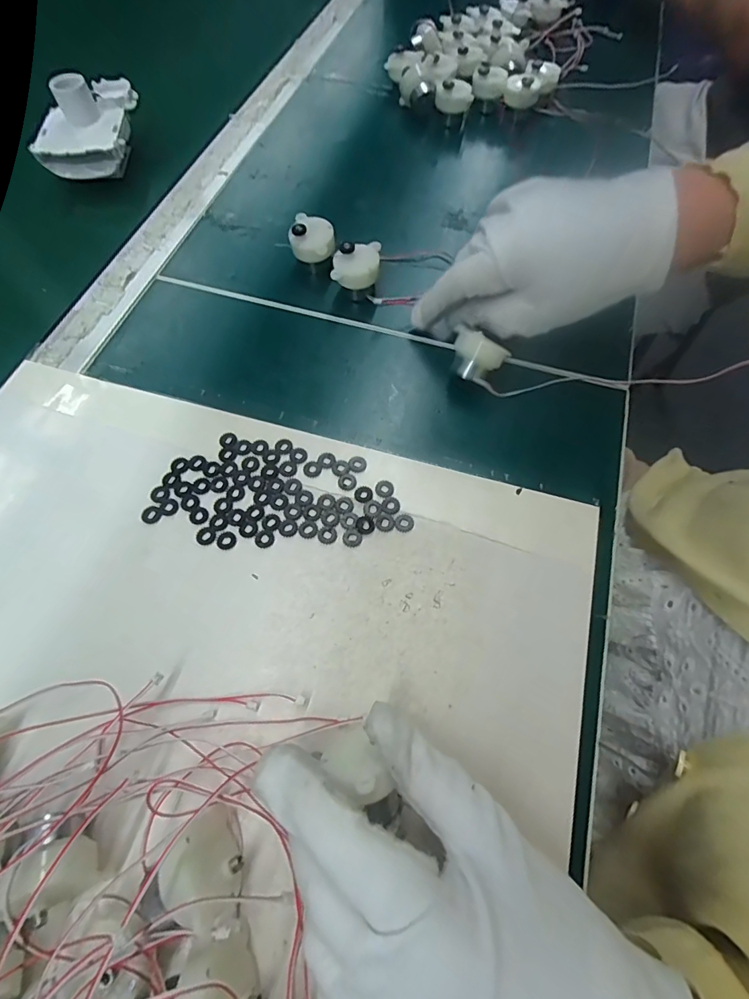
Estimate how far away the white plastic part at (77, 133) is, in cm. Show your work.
Edge pixels: (28, 145), (130, 145)
True span ≈ 8.4 cm
Apparent span = 130 − 28 = 102 px
Focal length ≈ 440 px
Depth = focal length × true span ÷ apparent span = 440 × 8.4 ÷ 102 = 36.2 cm
